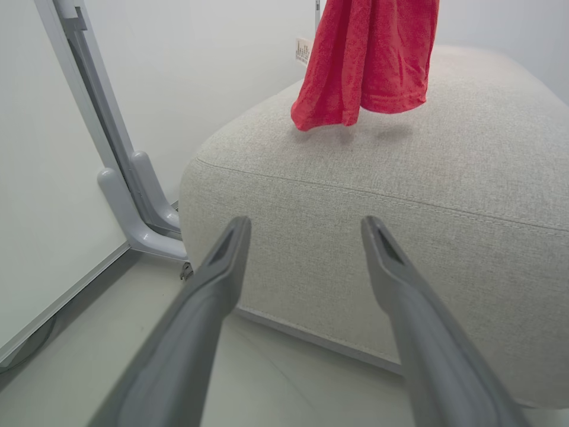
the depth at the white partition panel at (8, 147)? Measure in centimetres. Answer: 43.7 centimetres from the camera.
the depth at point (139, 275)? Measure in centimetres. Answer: 68.3 centimetres from the camera.
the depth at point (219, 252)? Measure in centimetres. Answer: 9.3 centimetres from the camera.
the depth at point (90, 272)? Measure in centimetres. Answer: 59.7 centimetres from the camera.
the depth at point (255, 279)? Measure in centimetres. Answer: 38.4 centimetres from the camera.
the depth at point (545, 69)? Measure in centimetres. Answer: 86.8 centimetres from the camera.
